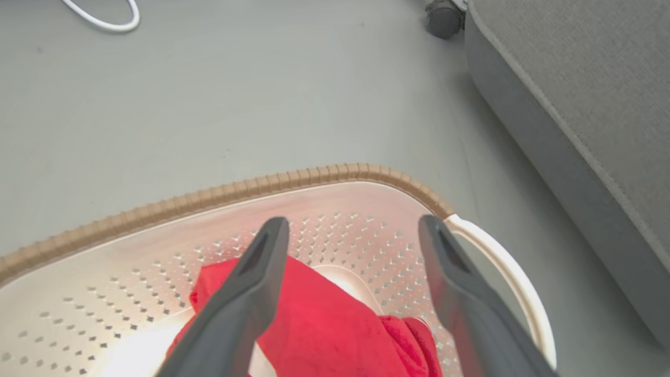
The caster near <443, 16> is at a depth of 55.8 centimeters.
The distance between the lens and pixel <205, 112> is 42.0 centimeters.
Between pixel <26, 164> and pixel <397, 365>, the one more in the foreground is pixel <397, 365>.
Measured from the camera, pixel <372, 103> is 47.9 centimeters away.
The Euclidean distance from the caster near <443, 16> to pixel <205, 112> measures 40.1 centimeters.
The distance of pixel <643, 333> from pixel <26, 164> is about 70.0 centimeters.
